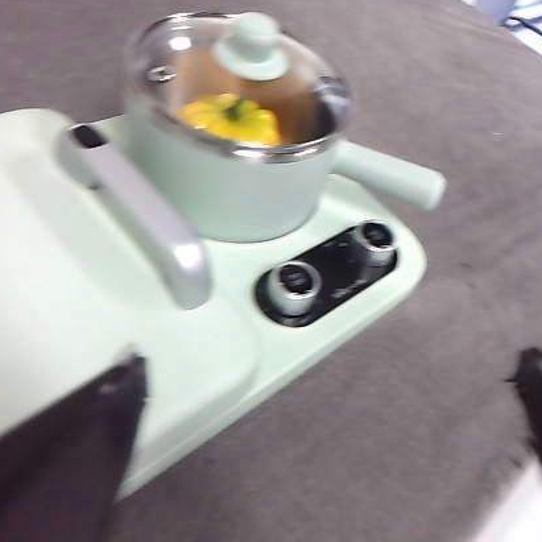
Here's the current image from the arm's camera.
Operator: If this photo were printed mirror-reversed across a two-page spread, which page would the handle at (398, 178) be on, left or right? Format: JSON
Robot: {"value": "left"}
Operator: If you sort the lid at (226, 79) and the handle at (398, 178) by negative x ascending, which is at index 0, the lid at (226, 79) or the handle at (398, 178)? Format: JSON
Robot: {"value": "the handle"}
